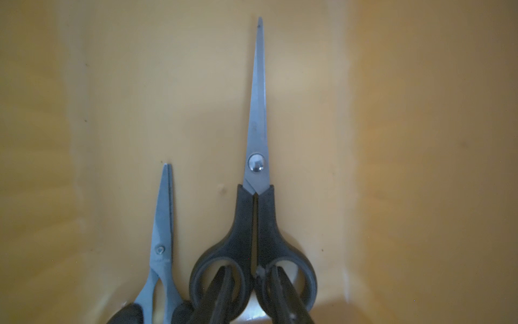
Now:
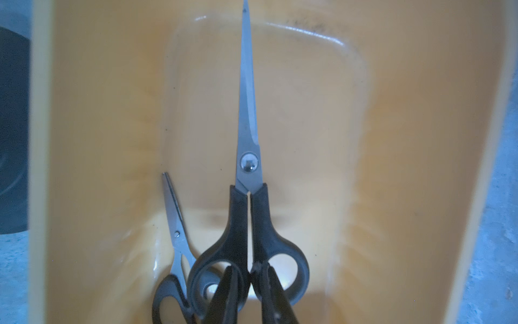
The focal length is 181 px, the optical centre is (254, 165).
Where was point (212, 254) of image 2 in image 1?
on the gripper
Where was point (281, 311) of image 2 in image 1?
on the gripper
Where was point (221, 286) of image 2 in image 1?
on the gripper
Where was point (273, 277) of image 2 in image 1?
on the gripper
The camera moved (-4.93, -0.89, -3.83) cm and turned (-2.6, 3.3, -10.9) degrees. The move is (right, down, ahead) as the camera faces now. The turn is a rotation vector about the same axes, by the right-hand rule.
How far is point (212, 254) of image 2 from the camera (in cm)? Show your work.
Same point in image 1: it moves with the camera, so can't triangulate
Estimated depth ~ 9.1 cm
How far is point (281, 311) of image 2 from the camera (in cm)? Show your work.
Same point in image 1: it moves with the camera, so can't triangulate
Estimated depth ~ 6.0 cm
